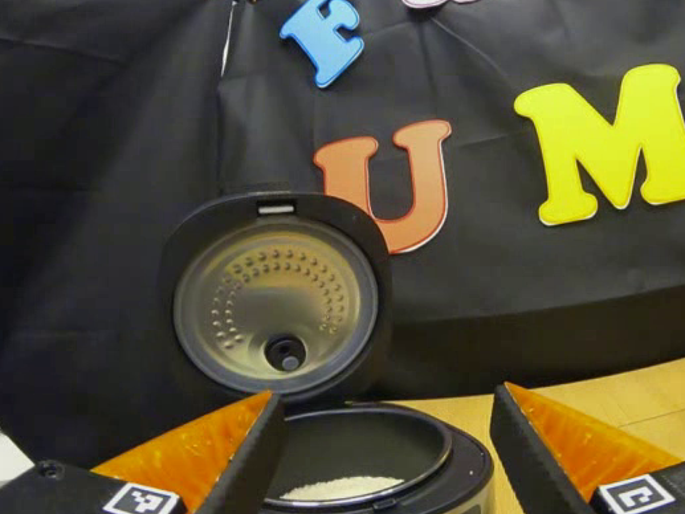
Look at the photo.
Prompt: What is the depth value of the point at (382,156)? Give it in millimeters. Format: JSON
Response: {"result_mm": 810}

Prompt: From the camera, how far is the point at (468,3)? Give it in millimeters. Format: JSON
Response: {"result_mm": 692}

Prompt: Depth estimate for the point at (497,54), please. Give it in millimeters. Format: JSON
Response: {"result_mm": 671}

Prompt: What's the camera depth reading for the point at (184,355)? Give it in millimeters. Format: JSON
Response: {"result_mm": 341}

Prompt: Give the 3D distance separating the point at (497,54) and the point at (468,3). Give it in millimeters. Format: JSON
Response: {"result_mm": 166}

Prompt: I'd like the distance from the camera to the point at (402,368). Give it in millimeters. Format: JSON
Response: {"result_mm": 776}

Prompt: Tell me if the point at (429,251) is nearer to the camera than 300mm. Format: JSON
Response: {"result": false}

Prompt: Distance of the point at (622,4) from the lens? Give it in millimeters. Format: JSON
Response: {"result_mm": 522}

